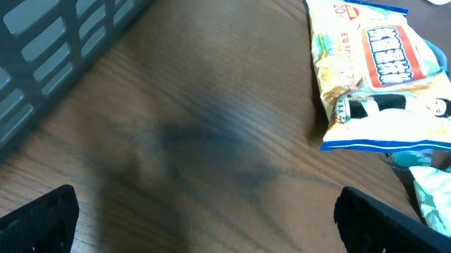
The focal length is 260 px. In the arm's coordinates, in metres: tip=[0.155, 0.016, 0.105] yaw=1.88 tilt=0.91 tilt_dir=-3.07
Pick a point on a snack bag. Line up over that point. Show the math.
Snack bag: pixel (387, 94)
Going straight down, the gripper lands at: (165, 212)
Error right in the image ≈ 0.174 m
Error up in the image ≈ 0.095 m
Image right, in the arm's axes = (cos(yaw), sin(yaw)) = (cos(1.88), sin(1.88)) = (-0.304, 0.953)
Image up, in the arm's axes = (-sin(yaw), cos(yaw)) = (-0.953, -0.304)
Move = error right × image right + error up × image up = 0.174 × (-0.304, 0.953) + 0.095 × (-0.953, -0.304) = (-0.143, 0.137) m
Target = tip + move = (0.155, 0.016) + (-0.143, 0.137) = (0.012, 0.153) m
Distance to move = √((-0.143)² + 0.137²) = 0.198 m
Lined up to begin with (within 0.02 m)? 0.198 ≥ 0.02, so no
